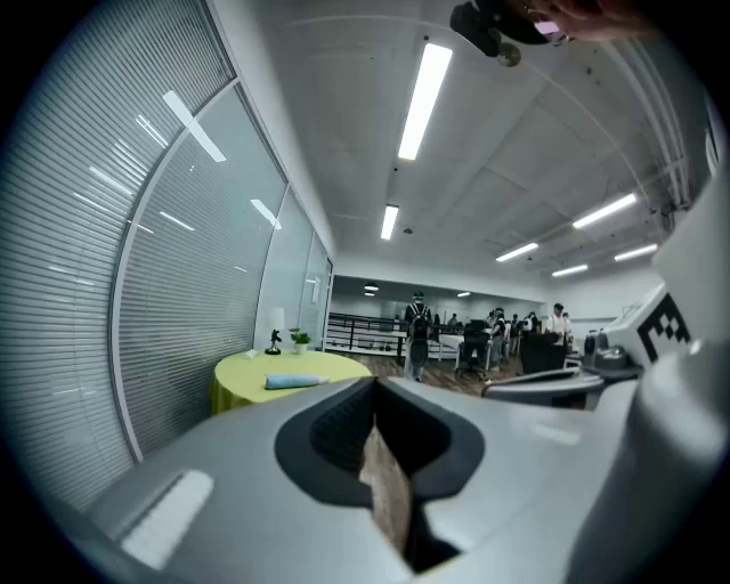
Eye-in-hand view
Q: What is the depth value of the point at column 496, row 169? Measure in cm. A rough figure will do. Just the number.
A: 219
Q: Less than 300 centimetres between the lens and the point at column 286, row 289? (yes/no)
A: Yes.
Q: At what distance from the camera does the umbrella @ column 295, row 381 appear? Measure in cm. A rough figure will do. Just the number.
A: 77
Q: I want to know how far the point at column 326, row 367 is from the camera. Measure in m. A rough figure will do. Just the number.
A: 1.14
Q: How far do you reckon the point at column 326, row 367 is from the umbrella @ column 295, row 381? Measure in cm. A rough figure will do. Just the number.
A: 39
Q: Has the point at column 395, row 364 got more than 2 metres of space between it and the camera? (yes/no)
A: Yes.
